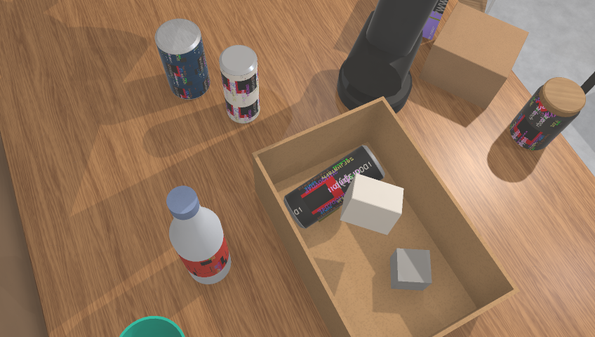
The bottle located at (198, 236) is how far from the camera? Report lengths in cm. 54.2 cm
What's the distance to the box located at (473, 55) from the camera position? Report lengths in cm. 76.9 cm
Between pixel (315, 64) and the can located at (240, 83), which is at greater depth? pixel (315, 64)
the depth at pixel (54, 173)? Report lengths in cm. 75.0 cm
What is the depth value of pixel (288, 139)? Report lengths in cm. 65.4 cm
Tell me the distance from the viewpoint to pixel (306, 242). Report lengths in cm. 71.5 cm
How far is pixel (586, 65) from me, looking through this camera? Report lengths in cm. 191.0 cm
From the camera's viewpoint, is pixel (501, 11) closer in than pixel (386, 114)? no
